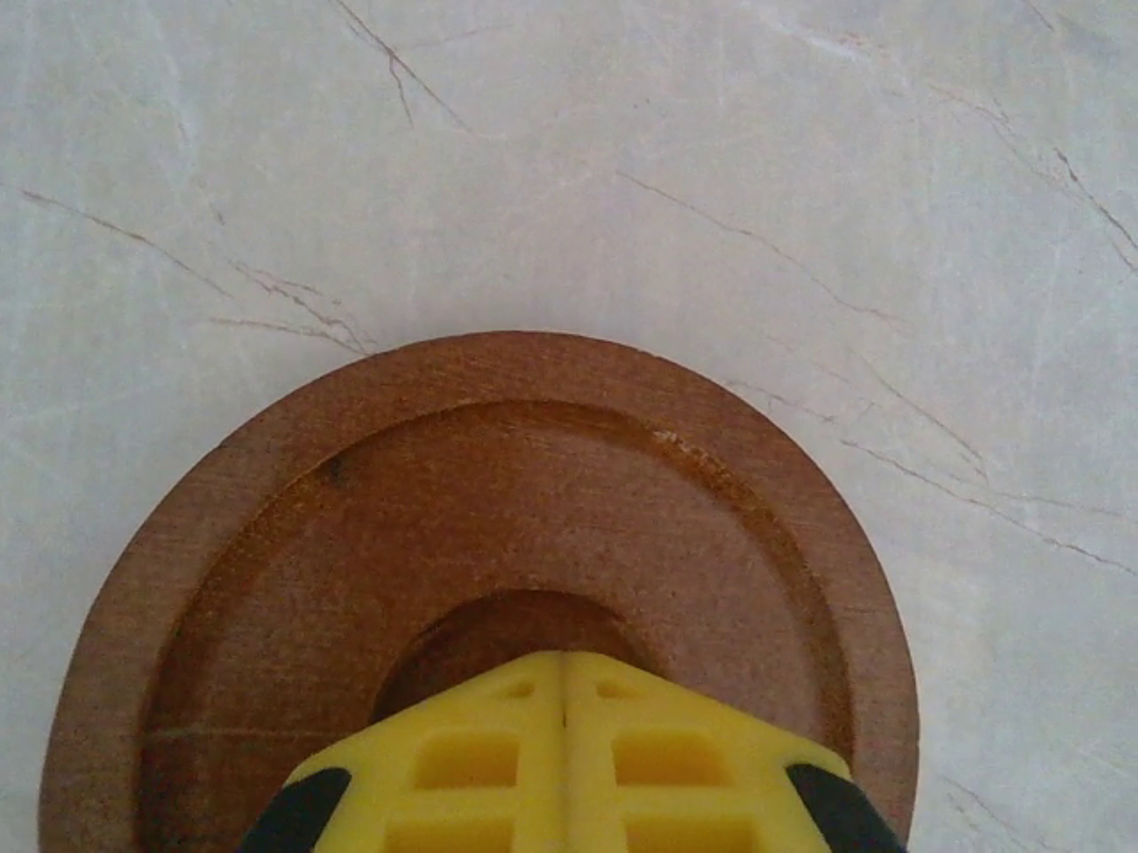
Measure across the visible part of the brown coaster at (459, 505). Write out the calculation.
True span ≈ 10.0 cm
Edges: (98, 598), (883, 579)
Apparent span = sqrt((883 - 98)^2 + (598 - 579)^2) = 785 px
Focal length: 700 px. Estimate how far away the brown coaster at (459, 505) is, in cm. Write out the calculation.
Depth = focal length * true span / apparent span = 700 * 10.0 / 785 = 8.9 cm
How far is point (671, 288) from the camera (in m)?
0.106
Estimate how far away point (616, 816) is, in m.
0.056
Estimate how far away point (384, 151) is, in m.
0.099
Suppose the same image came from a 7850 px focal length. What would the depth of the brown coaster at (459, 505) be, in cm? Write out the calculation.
Depth = focal length * true span / apparent span = 7850 * 10.0 / 785 = 100.0 cm
